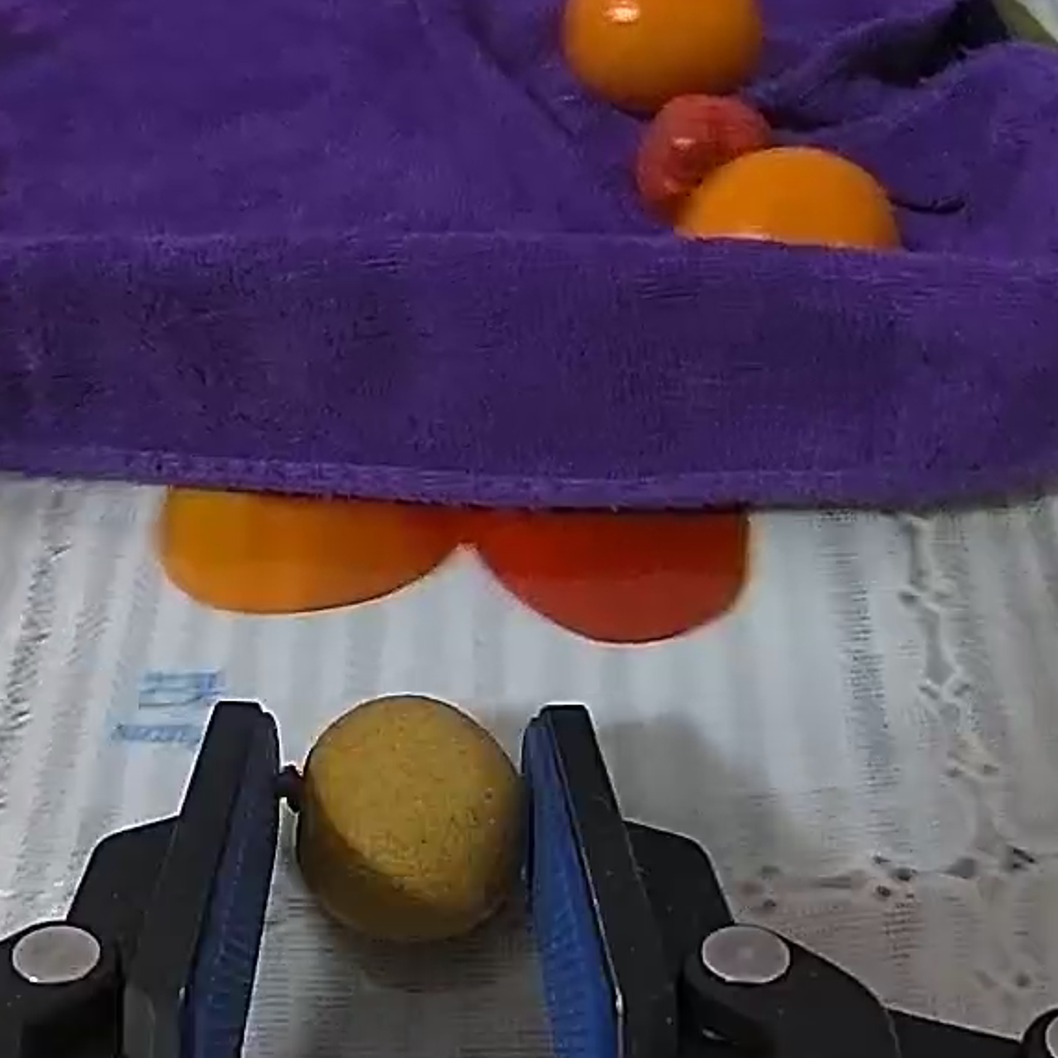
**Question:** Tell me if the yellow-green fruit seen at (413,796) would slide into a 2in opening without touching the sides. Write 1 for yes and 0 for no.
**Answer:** 1

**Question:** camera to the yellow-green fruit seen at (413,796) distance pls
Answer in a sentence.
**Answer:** It's 4.2in away.

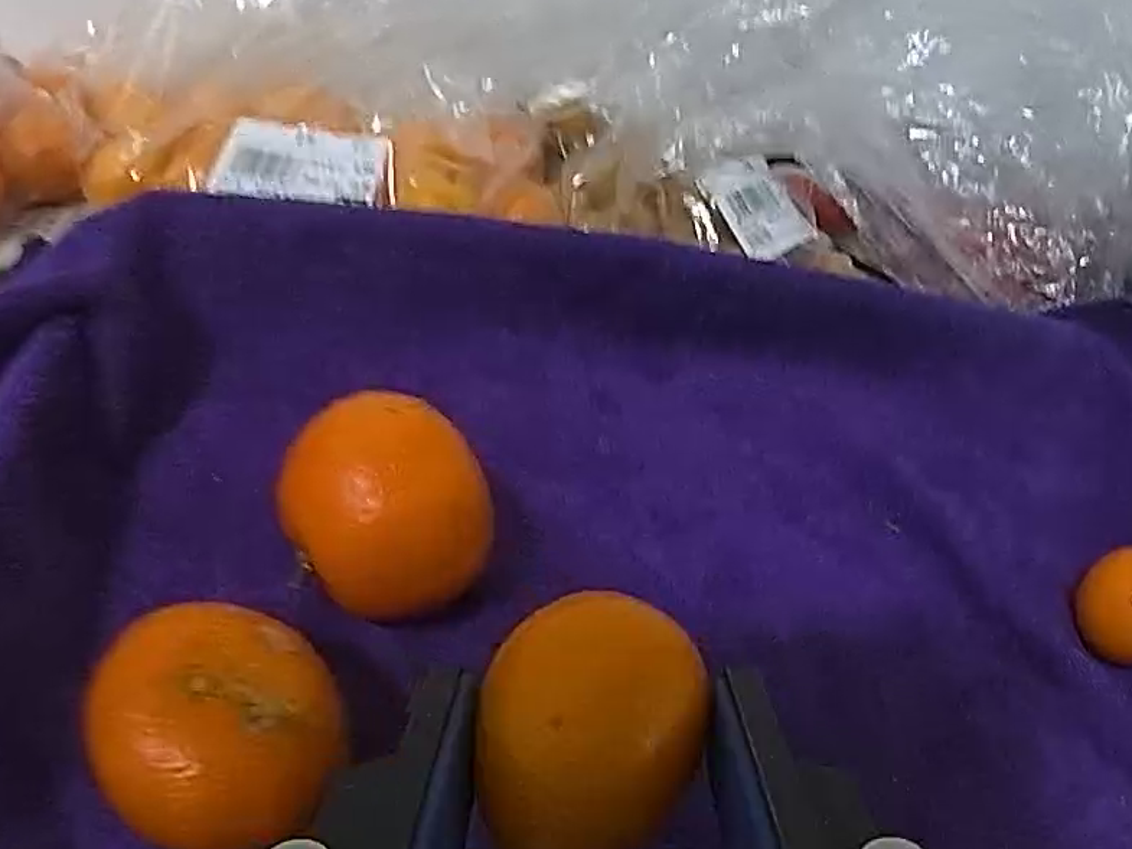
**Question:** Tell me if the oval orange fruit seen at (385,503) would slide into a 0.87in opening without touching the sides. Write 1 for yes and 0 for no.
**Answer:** 0

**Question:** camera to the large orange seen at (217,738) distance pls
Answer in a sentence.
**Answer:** It's 4.4in away.

